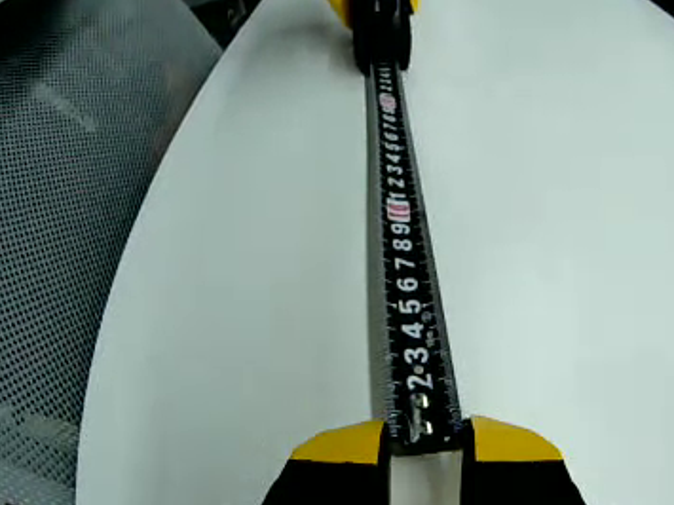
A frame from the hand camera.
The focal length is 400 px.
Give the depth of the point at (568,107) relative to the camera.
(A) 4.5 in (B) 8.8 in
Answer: (B)
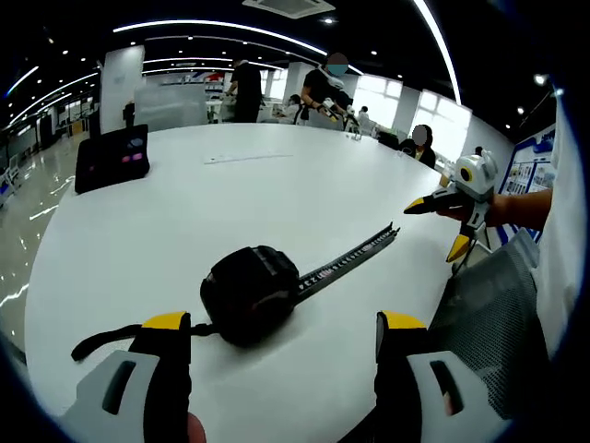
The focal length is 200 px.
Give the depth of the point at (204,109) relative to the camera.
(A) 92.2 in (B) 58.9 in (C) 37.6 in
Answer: (C)
